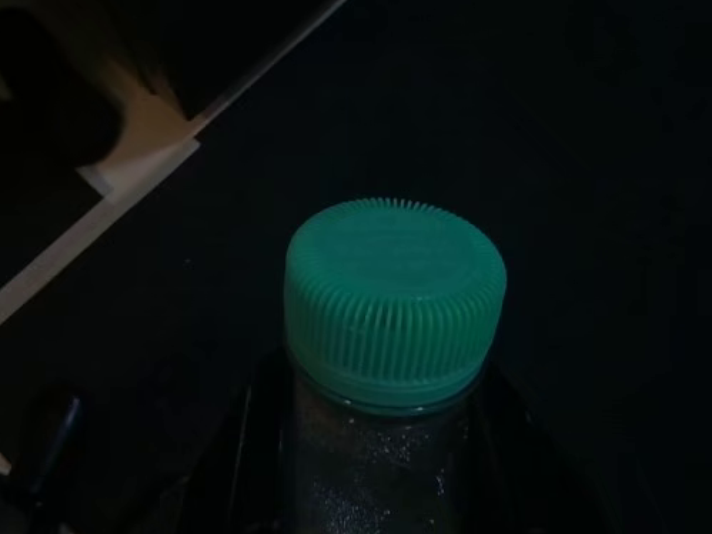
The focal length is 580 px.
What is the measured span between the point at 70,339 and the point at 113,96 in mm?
292

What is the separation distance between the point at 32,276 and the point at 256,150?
0.964 feet

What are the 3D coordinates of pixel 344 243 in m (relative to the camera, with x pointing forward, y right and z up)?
(0.074, -0.002, 0.003)

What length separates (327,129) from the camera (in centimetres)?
69.3

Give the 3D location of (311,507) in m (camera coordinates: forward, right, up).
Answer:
(0.081, -0.006, -0.033)

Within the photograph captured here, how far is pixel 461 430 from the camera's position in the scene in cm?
7.9

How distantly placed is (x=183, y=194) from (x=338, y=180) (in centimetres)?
18.4

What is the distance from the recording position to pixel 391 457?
0.077 metres

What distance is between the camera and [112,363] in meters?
0.628

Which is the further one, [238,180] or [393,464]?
[238,180]

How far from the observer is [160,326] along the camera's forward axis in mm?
639

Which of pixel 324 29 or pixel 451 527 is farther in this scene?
pixel 324 29

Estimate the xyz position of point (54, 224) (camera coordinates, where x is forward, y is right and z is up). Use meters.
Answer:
(0.646, -0.349, 0.049)

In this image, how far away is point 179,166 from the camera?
66.9 cm

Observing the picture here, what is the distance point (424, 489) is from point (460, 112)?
0.686 m

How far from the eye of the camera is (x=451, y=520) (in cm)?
8.2

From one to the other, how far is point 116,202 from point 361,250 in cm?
65.1

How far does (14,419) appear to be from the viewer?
61.0 cm

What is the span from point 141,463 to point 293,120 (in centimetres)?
42.4

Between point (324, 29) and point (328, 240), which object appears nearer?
point (328, 240)

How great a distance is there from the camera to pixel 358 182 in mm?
685
